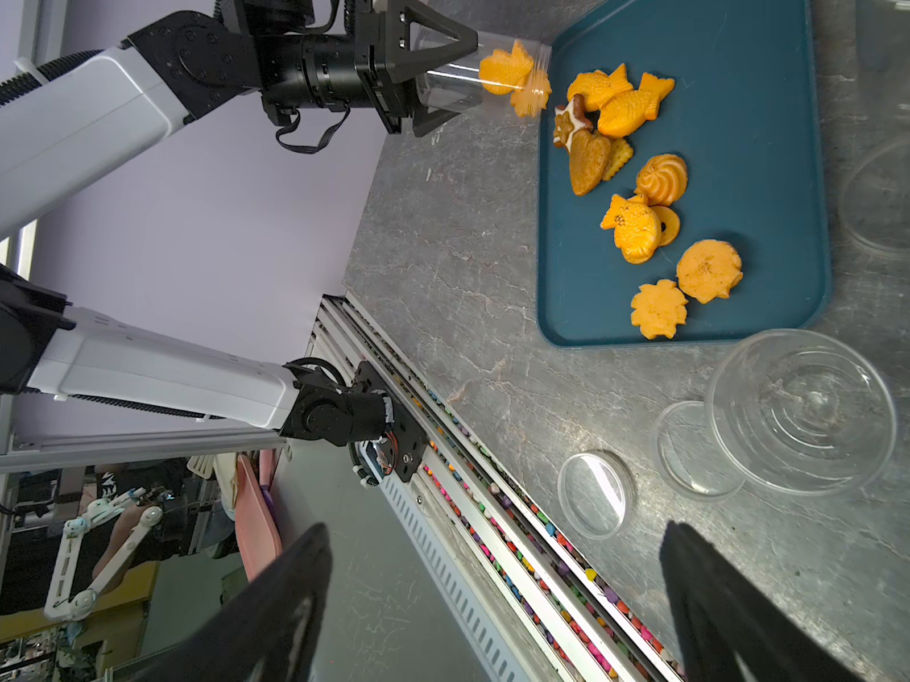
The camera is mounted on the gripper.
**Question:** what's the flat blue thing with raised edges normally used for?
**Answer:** carrying or serving food and other items

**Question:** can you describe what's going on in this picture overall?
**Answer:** a robot arm is holding a clear container tipped toward a blue tray, with orange and brown cookie-like pieces on the tray and a few still in the container. clear round containers and a small clear lid sit on the grey marbled tabletop nearby. another robot arm, a metal rail and some clutter show up on the left side.

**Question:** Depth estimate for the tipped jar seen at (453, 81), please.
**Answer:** 33.0 cm

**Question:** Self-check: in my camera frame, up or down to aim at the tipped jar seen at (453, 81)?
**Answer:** Up

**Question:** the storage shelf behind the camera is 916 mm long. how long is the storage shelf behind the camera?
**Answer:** 916 mm

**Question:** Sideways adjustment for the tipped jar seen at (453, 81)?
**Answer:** 4.0 cm to the left

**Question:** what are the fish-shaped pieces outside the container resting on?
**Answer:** they're resting on the blue tray.

